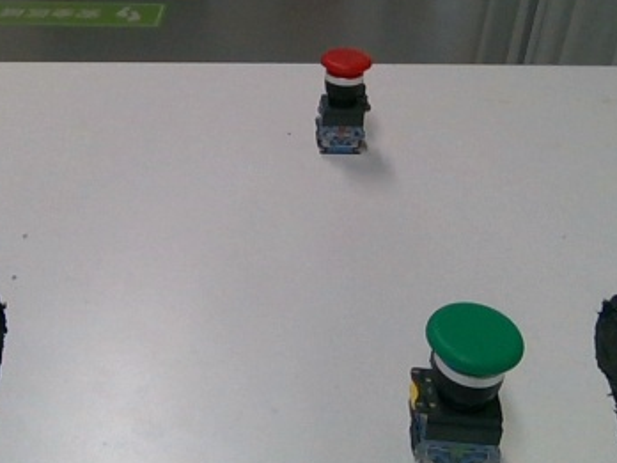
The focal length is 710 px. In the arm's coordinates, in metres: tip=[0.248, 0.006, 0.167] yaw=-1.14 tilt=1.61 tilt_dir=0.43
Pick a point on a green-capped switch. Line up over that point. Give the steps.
Green-capped switch: pixel (463, 387)
Where the gripper would land: below the picture
Offset right in the picture ~ 0.073 m
Offset up in the picture ~ 0.108 m
Picture right, in the arm's axes = (cos(yaw), sin(yaw)) = (cos(-1.14), sin(-1.14)) = (0.418, -0.909)
Picture up, in the arm's axes = (-sin(yaw), cos(yaw)) = (0.909, 0.418)
Move = offset right * picture right + offset up * picture up = 0.073 * (0.418, -0.909) + 0.108 * (0.909, 0.418) = (0.129, -0.021) m
Goal = tip + move = (0.248, 0.006) + (0.129, -0.021) = (0.377, -0.015) m
Distance to move = sqrt(0.129**2 + (-0.021)**2) = 0.131 m
Lined up before moving (within 0.02 m)? 0.131 >= 0.02, so no
